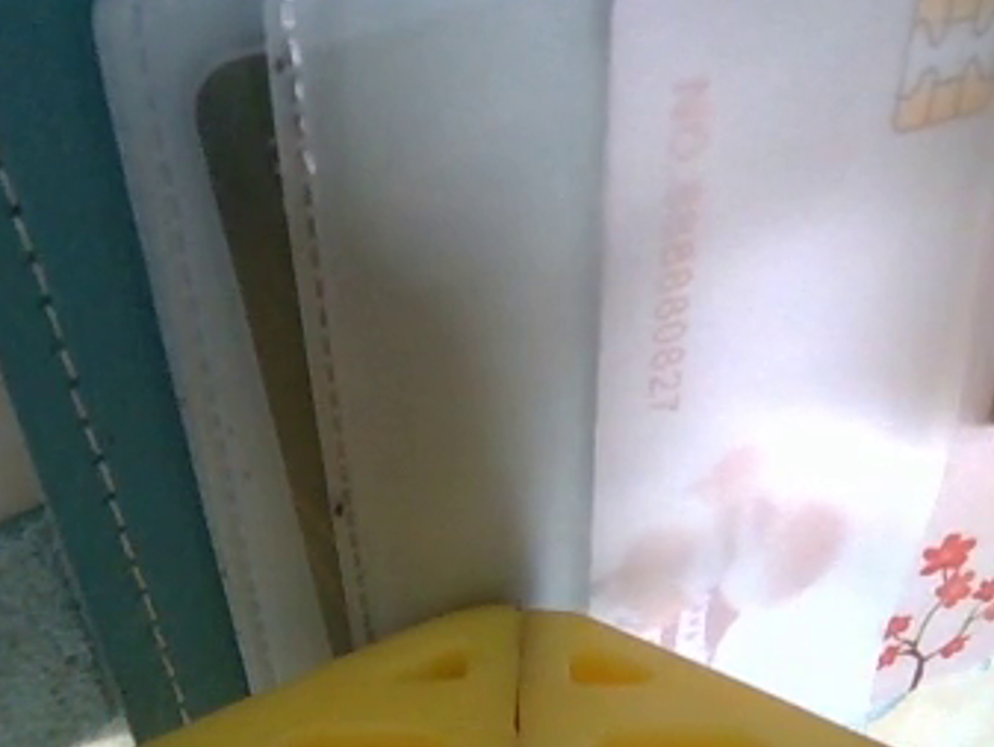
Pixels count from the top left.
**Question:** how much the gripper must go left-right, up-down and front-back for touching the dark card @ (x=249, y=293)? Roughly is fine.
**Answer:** Left 2 cm, up 4 cm and back 1 cm.

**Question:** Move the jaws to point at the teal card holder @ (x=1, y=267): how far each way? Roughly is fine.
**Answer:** Left 3 cm and up 4 cm.

